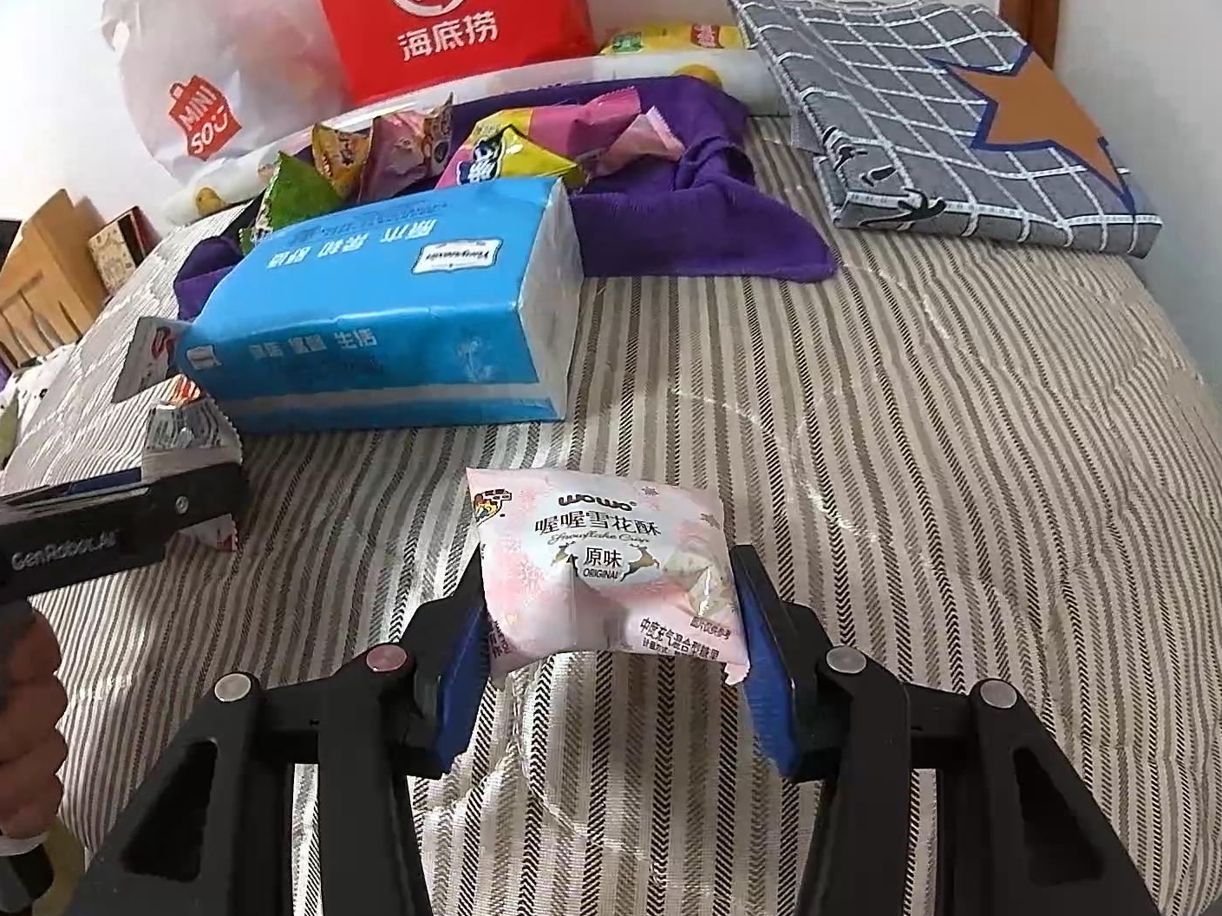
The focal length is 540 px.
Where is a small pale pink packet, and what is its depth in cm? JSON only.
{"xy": [588, 560], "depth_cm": 9.5}
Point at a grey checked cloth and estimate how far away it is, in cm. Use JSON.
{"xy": [935, 122], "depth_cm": 25.7}
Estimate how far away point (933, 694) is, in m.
0.066
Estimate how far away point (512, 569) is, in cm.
9.7
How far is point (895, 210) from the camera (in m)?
0.215
